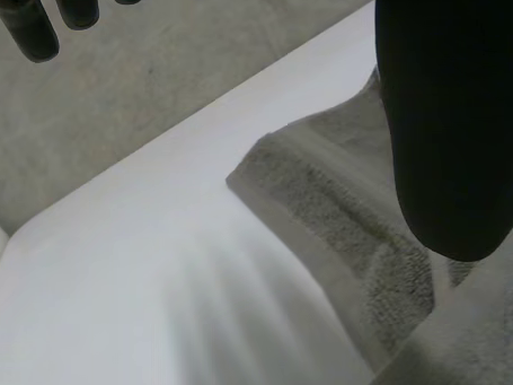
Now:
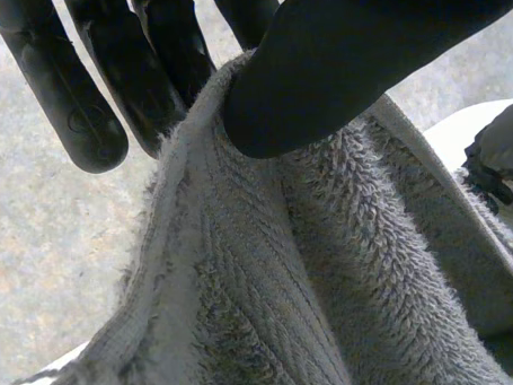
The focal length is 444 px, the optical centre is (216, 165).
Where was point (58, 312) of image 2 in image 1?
[133, 107]
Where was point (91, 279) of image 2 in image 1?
[160, 76]
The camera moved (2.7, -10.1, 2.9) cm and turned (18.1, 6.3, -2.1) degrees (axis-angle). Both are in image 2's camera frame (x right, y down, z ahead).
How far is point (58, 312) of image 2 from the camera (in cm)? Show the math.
Same point in image 1: (133, 107)
Lens distortion: small
Corrected for the turn = (133, 107) rotated by (-18.1, -6.3, 2.1) degrees = (80, 245)
Shift in y = 245 - 312 = -67 px
Pixels from centre = 245 - 165 = 80 px
Depth = (focal length * move down - pixels from centre * move ahead) / shift = (444 * (-10.1) - 80 * 2.9) / (-67) = (-4484.4 - 232) / (-67) = -4716.4 / (-67) = 70.4 cm
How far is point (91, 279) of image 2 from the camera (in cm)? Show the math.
Same point in image 1: (160, 76)
Lens distortion: small
Corrected for the turn = (160, 76) rotated by (-18.1, -6.3, 2.1) degrees = (111, 215)
Shift in y = 215 - 279 = -64 px
Pixels from centre = 215 - 165 = 50 px
Depth = (focal length * move down - pixels from centre * move ahead) / shift = (444 * (-10.1) - 50 * 2.9) / (-64) = (-4484.4 - 145) / (-64) = -4629.4 / (-64) = 72.3 cm
